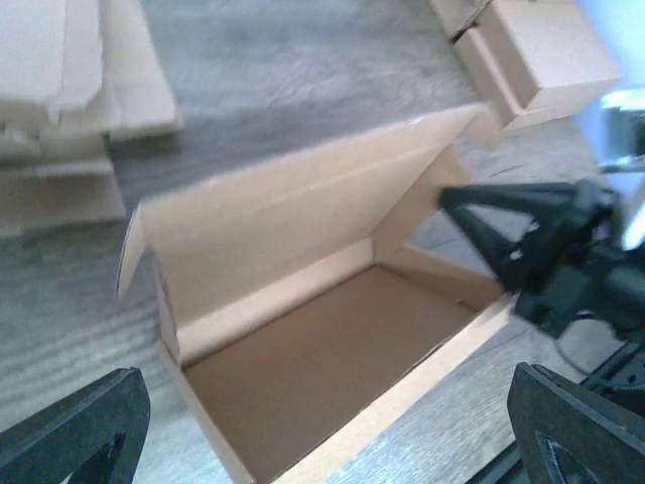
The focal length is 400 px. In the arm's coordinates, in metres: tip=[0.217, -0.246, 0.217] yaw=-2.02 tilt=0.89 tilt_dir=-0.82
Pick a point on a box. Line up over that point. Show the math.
Box: at (309, 325)
Spot straight below the gripper: (220, 396)
Offset right in the picture ≈ 0.063 m
Offset up in the picture ≈ 0.048 m
Picture right, in the arm's axes = (cos(yaw), sin(yaw)) = (cos(-2.02), sin(-2.02)) = (-0.434, -0.901)
Picture up, in the arm's axes = (-sin(yaw), cos(yaw)) = (0.901, -0.434)
Move = offset right × picture right + offset up × picture up = 0.063 × (-0.434, -0.901) + 0.048 × (0.901, -0.434) = (0.016, -0.078) m
Target = tip + move = (0.217, -0.246) + (0.016, -0.078) = (0.233, -0.324) m
Distance to move = √(0.016² + (-0.078)²) = 0.080 m
Already lined up (within 0.02 m)? 0.080 ≥ 0.02, so no
